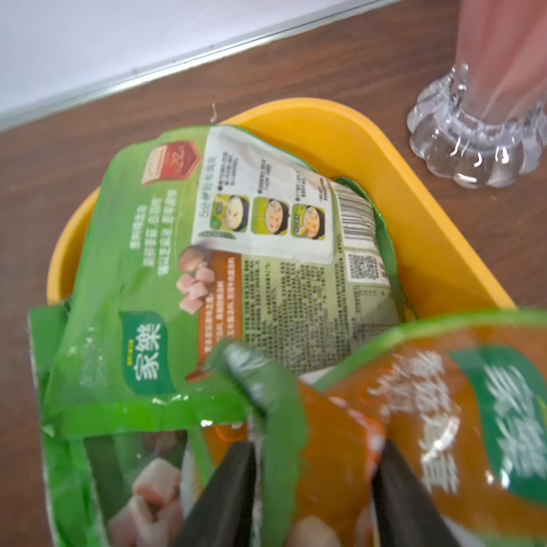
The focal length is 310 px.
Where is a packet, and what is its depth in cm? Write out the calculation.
Location: (232, 245)
Opposite edges: (75, 287), (395, 262)
Size in pixels = √((395 - 75)² + (287 - 262)²) = 321 px
Physical size ≈ 14.5 cm
Distance from the camera = focal length · physical size / size in pixels = 310 · 14.5 / 321 = 14.0 cm
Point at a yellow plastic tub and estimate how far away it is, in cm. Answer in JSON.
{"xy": [448, 281], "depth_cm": 13.4}
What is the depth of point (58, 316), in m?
0.128
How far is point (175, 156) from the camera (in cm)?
14.7
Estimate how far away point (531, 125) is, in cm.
19.5
